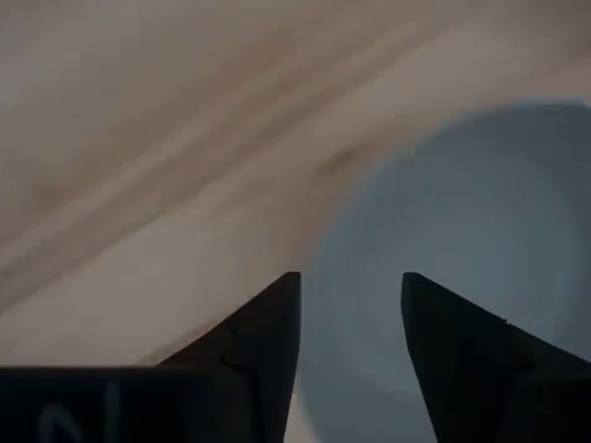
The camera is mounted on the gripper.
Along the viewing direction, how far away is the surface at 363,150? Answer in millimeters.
179 millimeters
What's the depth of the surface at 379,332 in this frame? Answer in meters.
0.20 meters
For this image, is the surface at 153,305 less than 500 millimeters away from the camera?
yes
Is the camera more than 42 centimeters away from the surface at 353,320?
no
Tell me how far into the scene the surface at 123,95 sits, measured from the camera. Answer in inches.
7 inches
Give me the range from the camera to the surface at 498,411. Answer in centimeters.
6 centimeters
